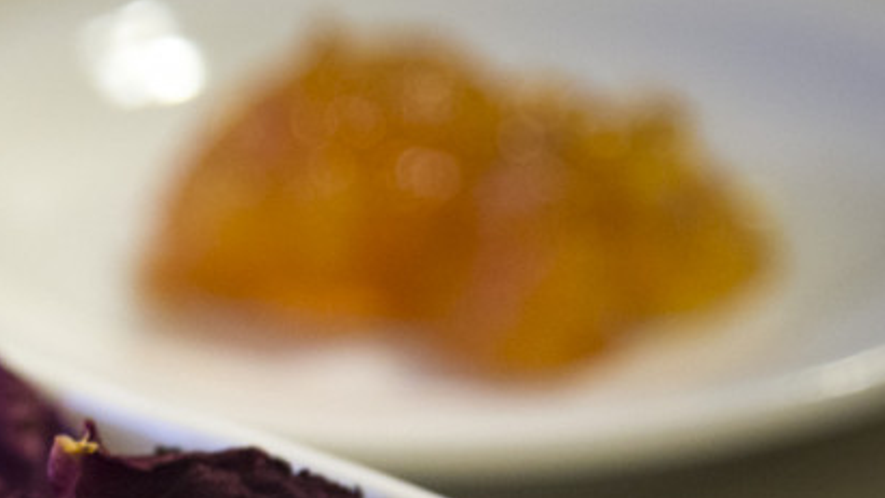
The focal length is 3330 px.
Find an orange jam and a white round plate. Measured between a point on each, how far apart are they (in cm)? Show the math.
Orange jam: pixel (450, 210), depth ≈ 34.4 cm
White round plate: pixel (730, 33), depth ≈ 38.8 cm
Difference in the image plane ≈ 4.6 cm
Depth difference = 38.8 - 34.4 = 4.4 cm
Distance = √(difference in the image plane² + depth difference²) = √(4.6² + 4.4²) = 6.4 cm
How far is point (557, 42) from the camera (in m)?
0.396
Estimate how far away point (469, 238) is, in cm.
34.1
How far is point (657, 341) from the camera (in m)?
0.336
